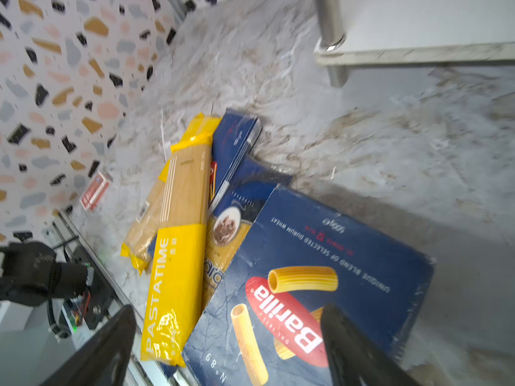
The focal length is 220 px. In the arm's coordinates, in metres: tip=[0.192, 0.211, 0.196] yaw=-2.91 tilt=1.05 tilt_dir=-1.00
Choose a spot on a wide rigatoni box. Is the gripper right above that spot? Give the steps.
Wide rigatoni box: pixel (311, 259)
Going straight down, the gripper lands at: (298, 317)
Gap right in the image ≈ 0.018 m
Gap up in the image ≈ 0.043 m
Image right, in the arm's axes = (cos(yaw), sin(yaw)) = (cos(-2.91), sin(-2.91)) = (-0.973, -0.230)
Image up, in the arm's axes = (-sin(yaw), cos(yaw)) = (0.230, -0.973)
Move = gap right · image right + gap up · image up = 0.018 · (-0.973, -0.230) + 0.043 · (0.230, -0.973) = (-0.008, -0.046) m
Target = tip + move = (0.192, 0.211) + (-0.008, -0.046) = (0.184, 0.165) m
Distance to move = √((-0.008)² + (-0.046)²) = 0.047 m
Lined up (within 0.02 m)? 0.047 ≥ 0.02, so no
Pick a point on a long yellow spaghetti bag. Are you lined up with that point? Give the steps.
Long yellow spaghetti bag: pixel (174, 295)
Going straight down, the gripper lands at: (298, 317)
Gap right in the image ≈ -0.157 m
Gap up in the image ≈ 0.023 m
Image right, in the arm's axes = (cos(yaw), sin(yaw)) = (cos(-2.91), sin(-2.91)) = (-0.973, -0.230)
Image up, in the arm's axes = (-sin(yaw), cos(yaw)) = (0.230, -0.973)
Move = gap right · image right + gap up · image up = -0.157 · (-0.973, -0.230) + 0.023 · (0.230, -0.973) = (0.158, 0.014) m
Target = tip + move = (0.192, 0.211) + (0.158, 0.014) = (0.350, 0.225) m
Distance to move = √(0.158² + 0.014²) = 0.159 m
Lined up (within 0.02 m)? 0.159 ≥ 0.02, so no
